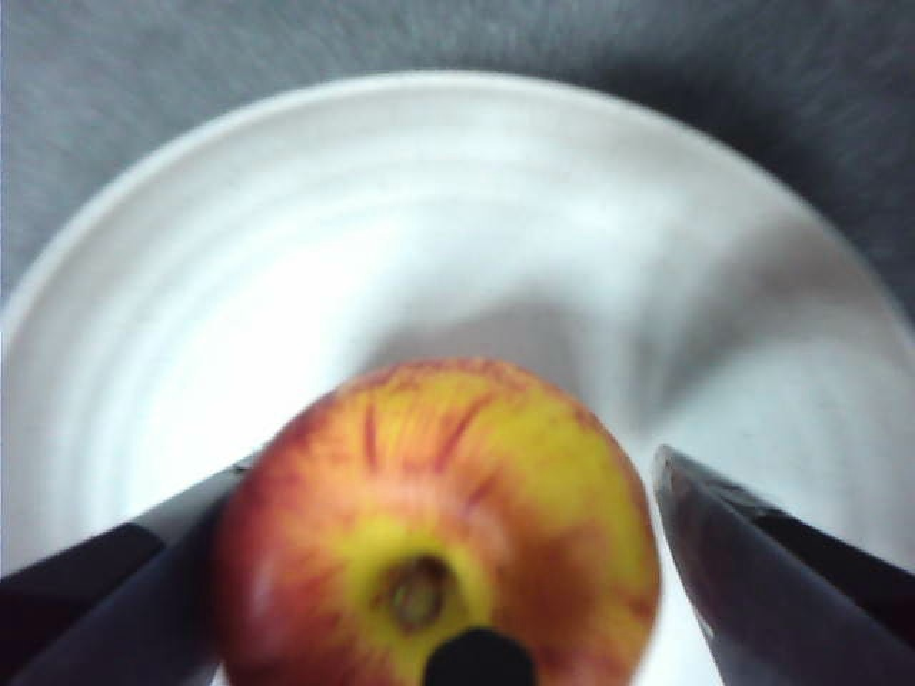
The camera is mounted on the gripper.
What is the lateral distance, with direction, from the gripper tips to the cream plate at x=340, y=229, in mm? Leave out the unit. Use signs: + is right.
-26
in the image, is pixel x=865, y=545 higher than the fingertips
no
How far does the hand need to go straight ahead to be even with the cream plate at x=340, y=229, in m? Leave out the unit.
0.016
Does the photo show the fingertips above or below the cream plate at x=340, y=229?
below
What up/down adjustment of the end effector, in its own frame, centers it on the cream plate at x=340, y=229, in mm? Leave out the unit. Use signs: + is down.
-46
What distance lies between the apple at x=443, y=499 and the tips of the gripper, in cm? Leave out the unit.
4.9
